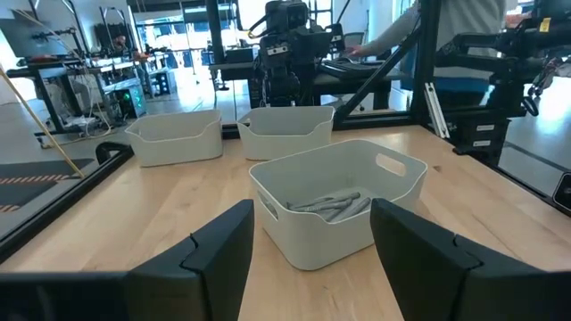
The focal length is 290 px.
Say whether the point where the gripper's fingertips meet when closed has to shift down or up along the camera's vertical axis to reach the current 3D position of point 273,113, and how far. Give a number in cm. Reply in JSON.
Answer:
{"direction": "up", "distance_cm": 13.6}

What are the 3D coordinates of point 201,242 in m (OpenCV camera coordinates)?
(-0.021, 0.019, 0.071)

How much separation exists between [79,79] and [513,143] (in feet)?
17.943

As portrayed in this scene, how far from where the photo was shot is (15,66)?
3568 mm

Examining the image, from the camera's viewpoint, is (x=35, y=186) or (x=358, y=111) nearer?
(x=358, y=111)

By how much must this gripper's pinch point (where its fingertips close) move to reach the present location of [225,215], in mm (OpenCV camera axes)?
(-29, -3, -20)

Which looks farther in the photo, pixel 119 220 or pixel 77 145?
pixel 77 145

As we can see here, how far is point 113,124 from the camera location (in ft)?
14.205

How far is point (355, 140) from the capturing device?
0.437 metres

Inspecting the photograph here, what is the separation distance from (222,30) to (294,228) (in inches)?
44.98

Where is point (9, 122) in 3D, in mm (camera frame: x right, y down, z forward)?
(-4389, -641, 4511)

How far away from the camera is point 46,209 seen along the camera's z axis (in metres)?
0.441

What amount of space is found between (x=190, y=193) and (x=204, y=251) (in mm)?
458

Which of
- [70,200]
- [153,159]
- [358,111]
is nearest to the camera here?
[70,200]

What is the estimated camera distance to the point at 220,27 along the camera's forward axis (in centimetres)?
119.6

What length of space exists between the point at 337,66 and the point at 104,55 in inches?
172.43

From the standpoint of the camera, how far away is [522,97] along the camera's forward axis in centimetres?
75.2

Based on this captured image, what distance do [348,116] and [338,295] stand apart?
0.571m

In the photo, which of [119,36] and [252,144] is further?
[119,36]

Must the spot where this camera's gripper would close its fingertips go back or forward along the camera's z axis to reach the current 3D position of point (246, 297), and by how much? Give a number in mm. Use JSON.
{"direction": "forward", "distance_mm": 177}

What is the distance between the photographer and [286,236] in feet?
0.997

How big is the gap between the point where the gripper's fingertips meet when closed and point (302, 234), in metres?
0.185

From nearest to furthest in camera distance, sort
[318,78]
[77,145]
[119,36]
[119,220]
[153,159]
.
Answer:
[119,220]
[153,159]
[318,78]
[77,145]
[119,36]

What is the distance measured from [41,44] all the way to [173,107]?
1.764 m

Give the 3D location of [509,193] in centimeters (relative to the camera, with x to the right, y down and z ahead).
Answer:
(32.9, 4.5, 42.3)

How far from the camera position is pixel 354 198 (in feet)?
1.426

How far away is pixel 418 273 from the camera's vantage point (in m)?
0.075
